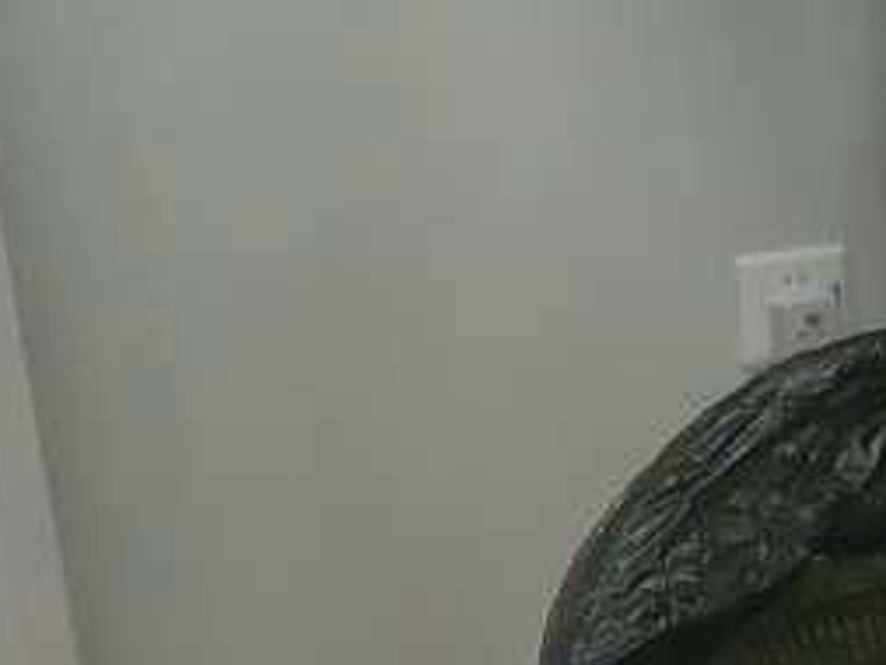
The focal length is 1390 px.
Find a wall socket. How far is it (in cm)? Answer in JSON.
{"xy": [786, 288], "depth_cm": 102.0}
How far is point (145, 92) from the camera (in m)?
0.958
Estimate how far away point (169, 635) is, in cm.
103.4
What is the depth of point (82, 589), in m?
1.019
